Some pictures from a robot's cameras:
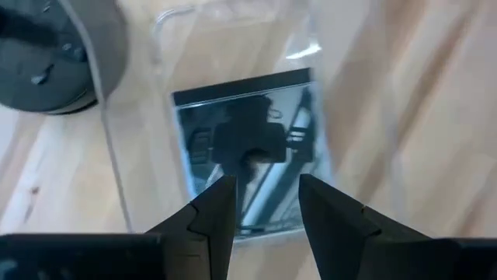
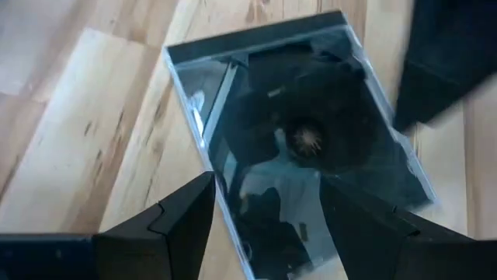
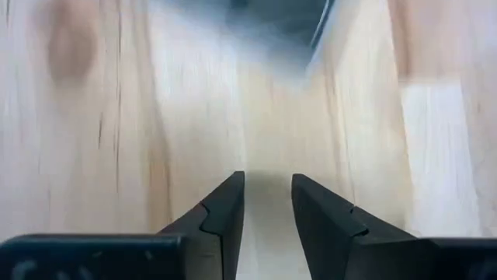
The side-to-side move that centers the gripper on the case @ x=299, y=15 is 1.3 centimetres to the right.
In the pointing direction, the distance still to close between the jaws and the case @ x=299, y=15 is 3.5 centimetres.
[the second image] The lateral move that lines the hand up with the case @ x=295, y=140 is 1.7 centimetres to the right.
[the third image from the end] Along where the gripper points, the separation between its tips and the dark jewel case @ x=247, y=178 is 10.8 centimetres.
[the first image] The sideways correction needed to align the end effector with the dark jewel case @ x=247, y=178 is 1.3 centimetres to the left.
